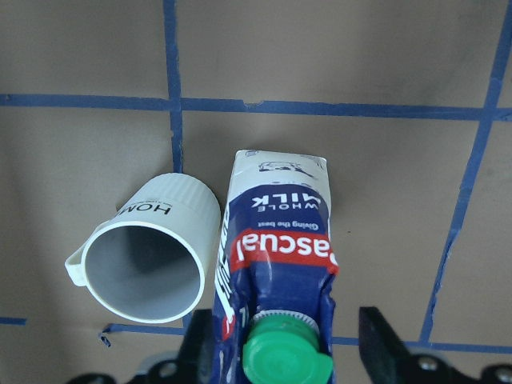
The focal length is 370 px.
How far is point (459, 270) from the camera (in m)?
0.341
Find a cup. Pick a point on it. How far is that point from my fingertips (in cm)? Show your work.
Where the fingertips would meet: at (285, 325), depth ≈ 16.0 cm
Cup: at (142, 263), depth ≈ 30.8 cm
Forward = object depth − fingertip depth = 30.8 − 16.0 = 14.8 cm
Right of the fingertips ≈ -10.7 cm
Down from the fingertips ≈ 0.2 cm
Total distance = √(forward² + right² + down²) = √(14.8² + (-10.7)² + 0.2²) = 18.3 cm
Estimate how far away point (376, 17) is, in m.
0.261
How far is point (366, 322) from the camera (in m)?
0.142
